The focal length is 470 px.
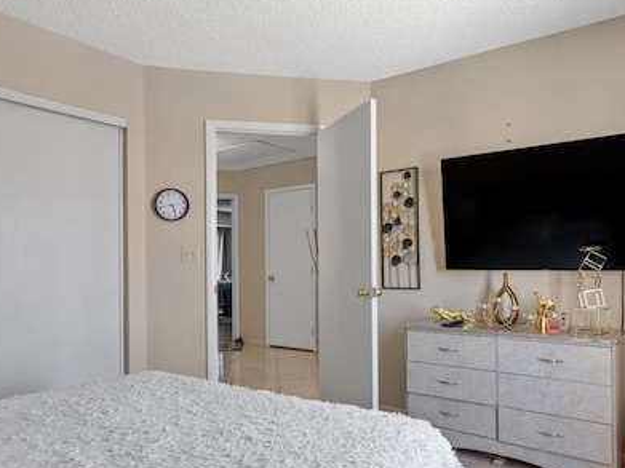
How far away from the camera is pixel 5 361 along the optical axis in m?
2.63

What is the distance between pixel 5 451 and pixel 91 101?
235 cm

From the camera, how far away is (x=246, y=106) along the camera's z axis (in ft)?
11.2

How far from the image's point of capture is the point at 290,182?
5.95 meters

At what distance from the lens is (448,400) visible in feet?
8.46

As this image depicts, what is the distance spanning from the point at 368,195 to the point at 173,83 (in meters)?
1.64

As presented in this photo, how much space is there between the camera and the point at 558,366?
2.19 metres

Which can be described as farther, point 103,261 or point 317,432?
point 103,261

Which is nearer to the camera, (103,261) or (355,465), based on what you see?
(355,465)

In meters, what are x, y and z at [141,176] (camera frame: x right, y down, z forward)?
(-1.11, -0.37, 3.28)

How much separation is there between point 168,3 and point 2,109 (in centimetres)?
104

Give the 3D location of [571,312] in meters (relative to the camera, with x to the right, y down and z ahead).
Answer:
(1.49, 0.45, 2.53)

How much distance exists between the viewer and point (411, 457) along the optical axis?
116 cm

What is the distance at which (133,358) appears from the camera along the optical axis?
3149 millimetres

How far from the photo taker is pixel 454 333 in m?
2.56

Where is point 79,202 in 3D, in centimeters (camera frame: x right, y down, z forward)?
(-137, -18, 298)

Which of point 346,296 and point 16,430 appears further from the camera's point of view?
point 346,296

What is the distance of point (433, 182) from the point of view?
3.15m

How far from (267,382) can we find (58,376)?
1.93 meters

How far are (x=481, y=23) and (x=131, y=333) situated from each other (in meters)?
2.82

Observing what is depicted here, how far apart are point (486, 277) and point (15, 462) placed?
2.51 metres

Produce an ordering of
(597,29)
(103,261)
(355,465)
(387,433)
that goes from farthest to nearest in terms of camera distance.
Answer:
1. (103,261)
2. (597,29)
3. (387,433)
4. (355,465)

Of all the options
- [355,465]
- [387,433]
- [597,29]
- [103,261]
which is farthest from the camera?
[103,261]
